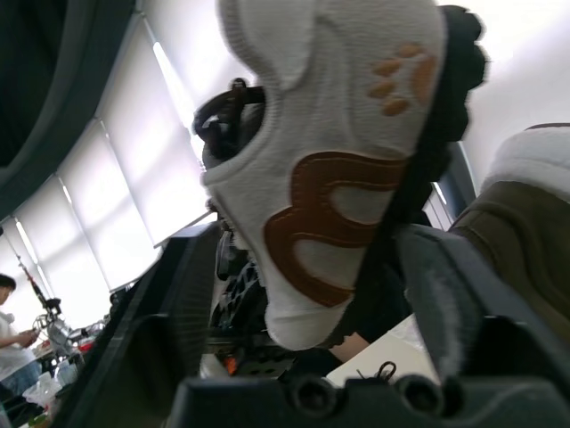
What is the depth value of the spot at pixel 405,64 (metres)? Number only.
0.091
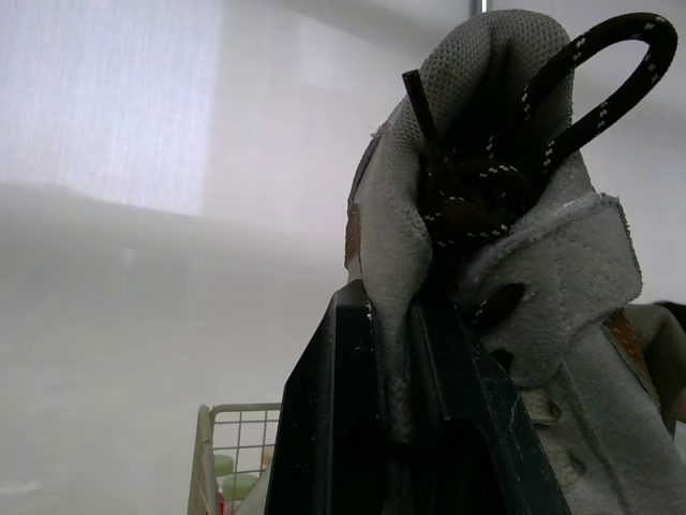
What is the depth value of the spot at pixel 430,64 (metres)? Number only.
0.076
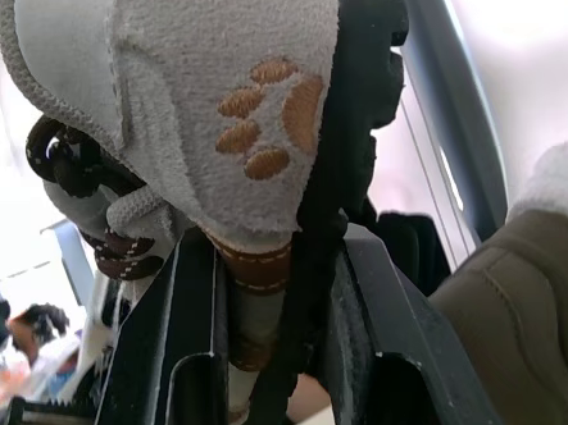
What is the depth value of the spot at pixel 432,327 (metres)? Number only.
0.069
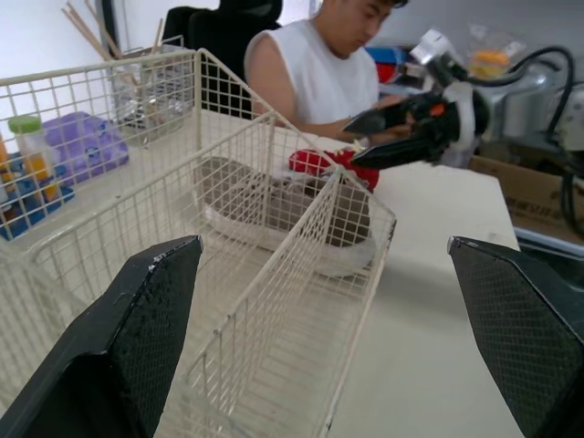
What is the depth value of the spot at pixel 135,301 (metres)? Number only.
0.063
